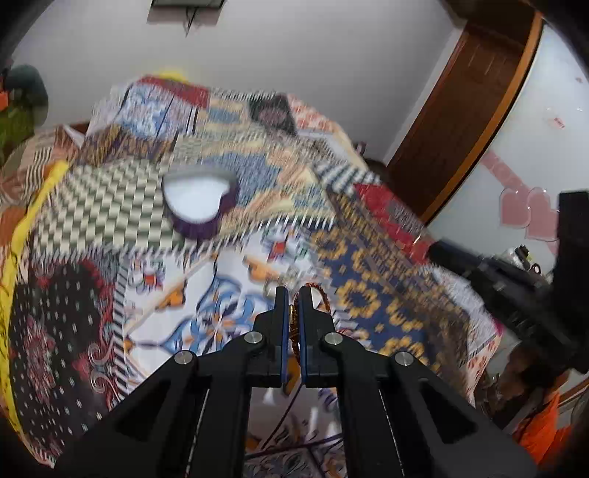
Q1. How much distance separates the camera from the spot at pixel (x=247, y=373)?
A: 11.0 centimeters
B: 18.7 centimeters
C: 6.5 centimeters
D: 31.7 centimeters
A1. C

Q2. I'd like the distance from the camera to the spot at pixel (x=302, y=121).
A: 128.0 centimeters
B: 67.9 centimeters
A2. B

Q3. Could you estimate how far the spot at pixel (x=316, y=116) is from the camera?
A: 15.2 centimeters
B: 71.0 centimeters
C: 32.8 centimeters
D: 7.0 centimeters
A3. B

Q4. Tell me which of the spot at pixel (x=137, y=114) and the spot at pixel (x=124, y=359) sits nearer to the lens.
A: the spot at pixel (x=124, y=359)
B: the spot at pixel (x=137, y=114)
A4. A

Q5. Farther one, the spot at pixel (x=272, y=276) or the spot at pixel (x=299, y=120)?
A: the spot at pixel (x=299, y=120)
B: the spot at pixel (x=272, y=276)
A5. A

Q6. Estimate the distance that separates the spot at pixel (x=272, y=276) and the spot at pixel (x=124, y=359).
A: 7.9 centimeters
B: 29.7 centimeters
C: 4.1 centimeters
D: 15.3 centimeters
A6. D

